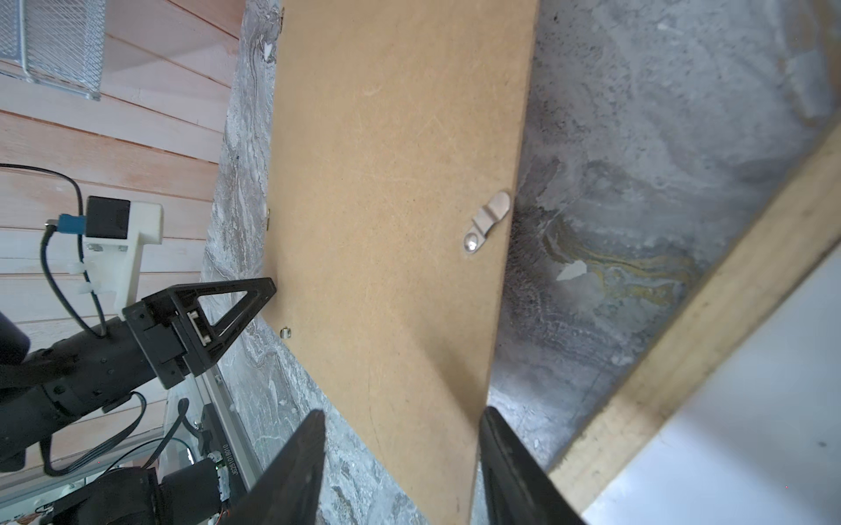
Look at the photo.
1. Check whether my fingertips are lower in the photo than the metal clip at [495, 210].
Yes.
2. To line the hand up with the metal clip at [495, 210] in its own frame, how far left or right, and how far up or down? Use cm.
Right: 3.3 cm and up: 5.6 cm.
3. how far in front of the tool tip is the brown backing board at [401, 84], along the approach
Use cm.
9.5 cm.
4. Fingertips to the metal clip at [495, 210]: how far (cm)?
7.3 cm.
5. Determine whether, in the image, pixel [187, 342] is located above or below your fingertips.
Above.
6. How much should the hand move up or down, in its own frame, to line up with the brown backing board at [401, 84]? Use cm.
Up: 9.3 cm.
